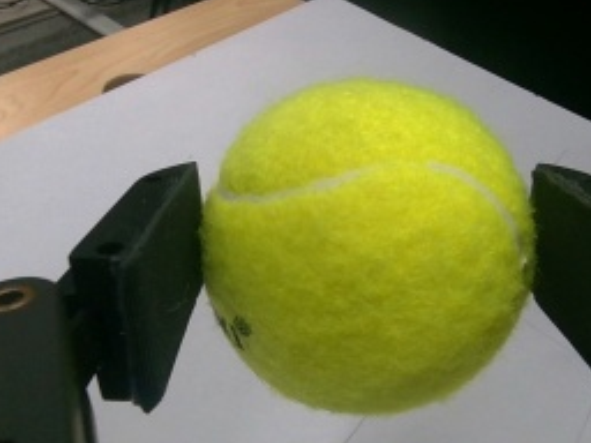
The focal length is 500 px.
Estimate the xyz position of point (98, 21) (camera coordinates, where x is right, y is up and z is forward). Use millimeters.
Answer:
(-679, 691, 1814)

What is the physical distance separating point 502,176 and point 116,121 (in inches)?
13.98

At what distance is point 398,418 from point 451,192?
20.5 centimetres

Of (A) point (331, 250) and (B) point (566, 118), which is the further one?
(B) point (566, 118)

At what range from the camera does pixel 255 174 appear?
0.075 m

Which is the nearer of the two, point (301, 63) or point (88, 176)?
point (88, 176)

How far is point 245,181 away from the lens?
0.077 m

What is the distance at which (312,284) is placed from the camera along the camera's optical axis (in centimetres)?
6.8

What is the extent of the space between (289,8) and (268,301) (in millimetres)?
565

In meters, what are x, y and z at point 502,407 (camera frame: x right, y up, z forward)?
(0.108, -0.097, 0.251)

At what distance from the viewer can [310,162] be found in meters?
0.071

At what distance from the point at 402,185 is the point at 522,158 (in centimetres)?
37.5

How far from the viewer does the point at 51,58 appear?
1.540 ft

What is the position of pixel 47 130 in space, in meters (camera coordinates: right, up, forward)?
(-0.175, 0.064, 0.370)

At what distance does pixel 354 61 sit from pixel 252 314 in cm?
43.6

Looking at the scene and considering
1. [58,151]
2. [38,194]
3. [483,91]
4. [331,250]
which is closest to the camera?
[331,250]

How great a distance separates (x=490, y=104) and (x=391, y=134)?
0.420 m

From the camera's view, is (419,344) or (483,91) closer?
(419,344)

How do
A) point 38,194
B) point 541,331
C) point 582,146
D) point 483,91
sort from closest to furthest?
point 541,331 → point 38,194 → point 582,146 → point 483,91

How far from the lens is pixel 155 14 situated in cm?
193.0

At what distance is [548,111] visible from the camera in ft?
1.467

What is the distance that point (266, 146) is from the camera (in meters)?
0.076

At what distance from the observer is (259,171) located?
0.075 metres
